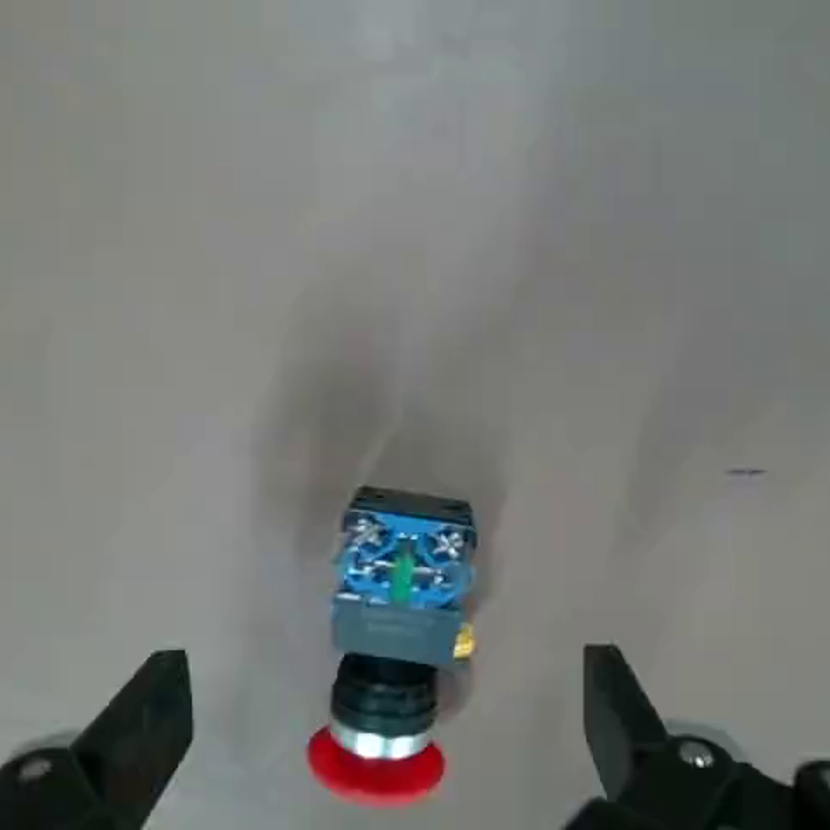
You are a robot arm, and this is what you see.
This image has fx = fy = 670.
How far forward of the tool tip is the emergency stop button at pixel <389, 649>, along the tool axis? A rough figure will do. Around 2 cm.
